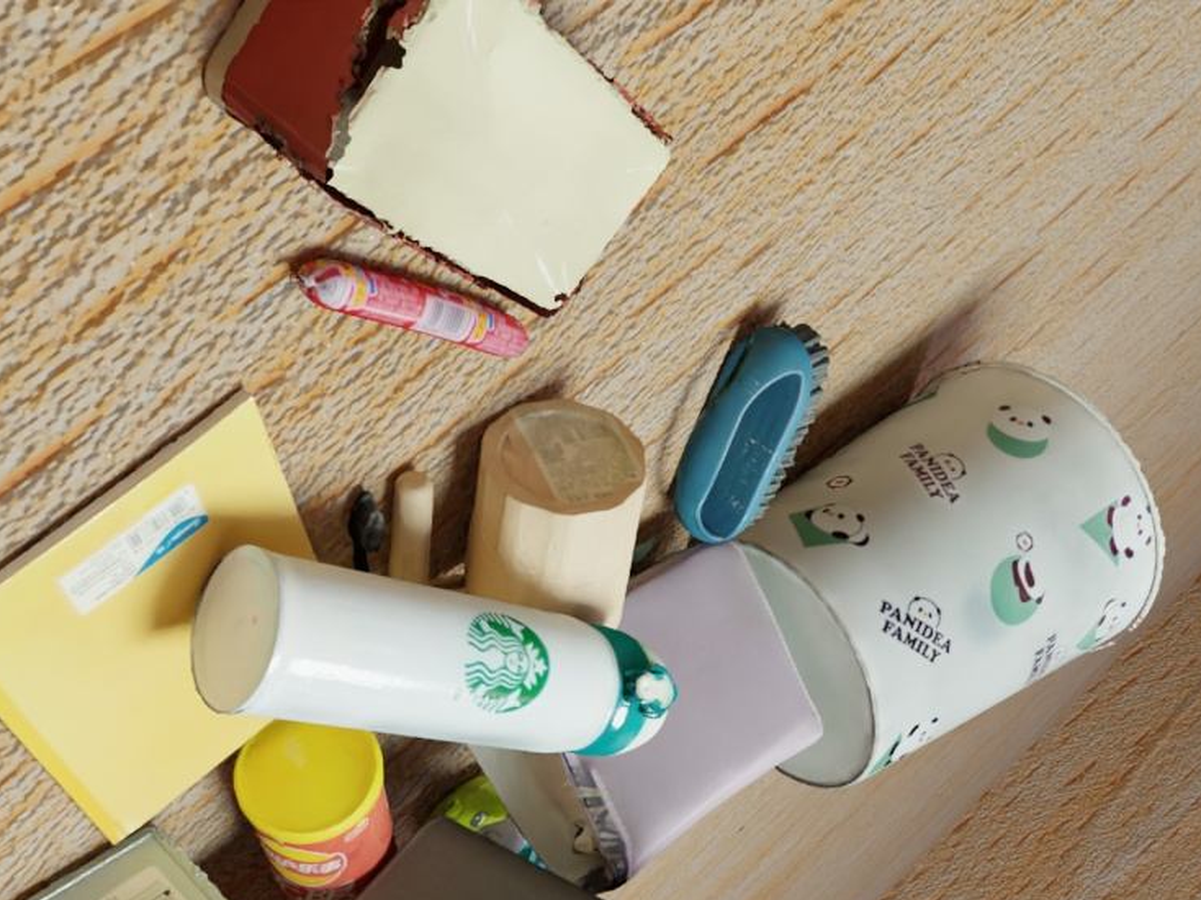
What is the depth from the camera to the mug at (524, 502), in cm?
72.3
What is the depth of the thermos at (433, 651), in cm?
65.1
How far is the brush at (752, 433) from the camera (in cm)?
85.5
